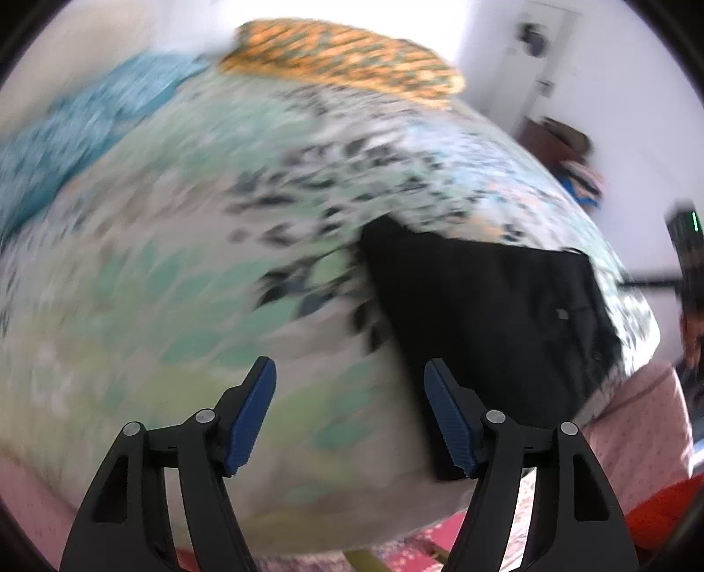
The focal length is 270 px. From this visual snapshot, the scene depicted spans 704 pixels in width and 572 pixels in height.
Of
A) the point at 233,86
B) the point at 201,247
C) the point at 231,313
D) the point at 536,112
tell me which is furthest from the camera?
the point at 536,112

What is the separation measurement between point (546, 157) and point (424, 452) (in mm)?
2171

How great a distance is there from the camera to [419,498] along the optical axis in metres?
0.154

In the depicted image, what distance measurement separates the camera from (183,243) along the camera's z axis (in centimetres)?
26.1

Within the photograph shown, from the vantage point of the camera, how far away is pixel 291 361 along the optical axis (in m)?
0.207

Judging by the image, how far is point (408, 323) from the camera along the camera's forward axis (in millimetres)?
227

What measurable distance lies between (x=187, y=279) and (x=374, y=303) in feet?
0.612

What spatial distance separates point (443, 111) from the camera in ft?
2.890

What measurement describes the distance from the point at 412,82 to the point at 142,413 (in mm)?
1221

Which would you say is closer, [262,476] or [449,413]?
[449,413]

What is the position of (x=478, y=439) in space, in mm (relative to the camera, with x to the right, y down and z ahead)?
(39, 44, 65)

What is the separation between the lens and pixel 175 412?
0.518ft

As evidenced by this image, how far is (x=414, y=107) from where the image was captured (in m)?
0.803

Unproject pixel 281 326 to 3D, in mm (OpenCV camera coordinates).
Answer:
(-57, 30, 224)

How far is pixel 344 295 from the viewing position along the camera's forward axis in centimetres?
25.9

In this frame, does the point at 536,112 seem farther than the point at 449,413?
Yes

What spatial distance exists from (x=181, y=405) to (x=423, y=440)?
0.188m
